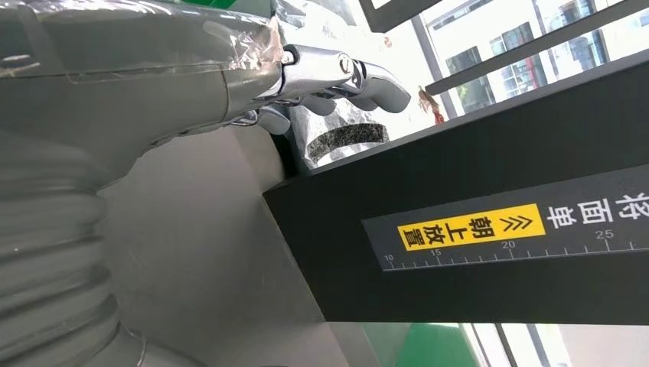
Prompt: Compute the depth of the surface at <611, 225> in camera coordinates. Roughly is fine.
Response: 18cm

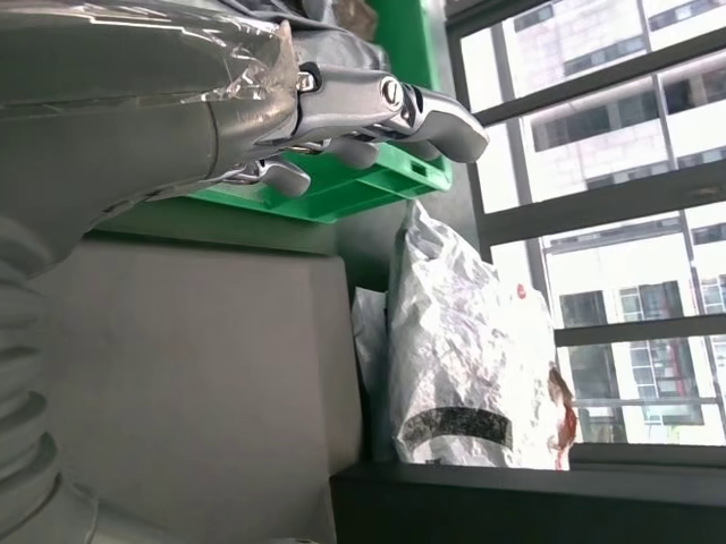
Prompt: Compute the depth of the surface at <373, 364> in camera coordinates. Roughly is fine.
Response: 43cm

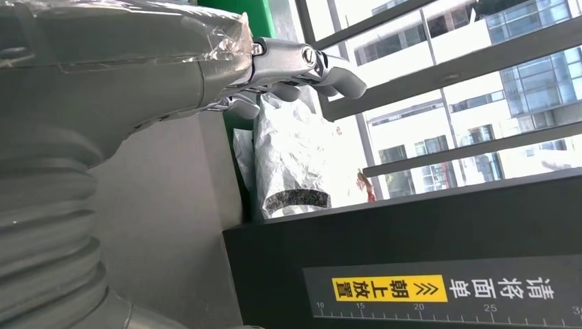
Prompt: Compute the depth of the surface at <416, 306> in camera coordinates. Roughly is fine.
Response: 24cm

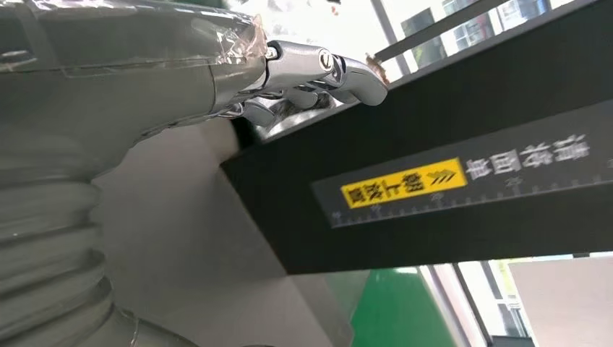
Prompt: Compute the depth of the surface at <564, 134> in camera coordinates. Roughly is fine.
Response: 18cm

